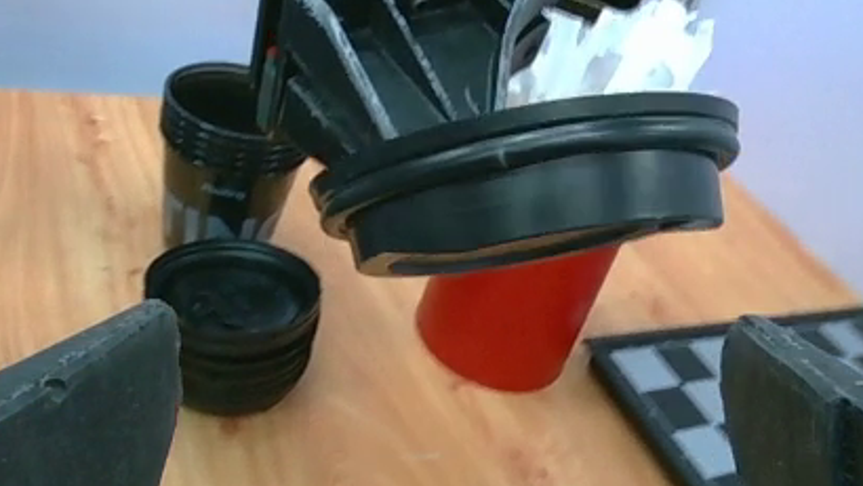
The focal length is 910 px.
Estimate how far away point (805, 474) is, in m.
0.11
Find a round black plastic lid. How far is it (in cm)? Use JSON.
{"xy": [516, 186], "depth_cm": 17.0}
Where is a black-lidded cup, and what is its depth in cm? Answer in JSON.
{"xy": [230, 165], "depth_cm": 50.5}
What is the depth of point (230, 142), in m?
0.50
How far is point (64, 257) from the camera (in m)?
0.54
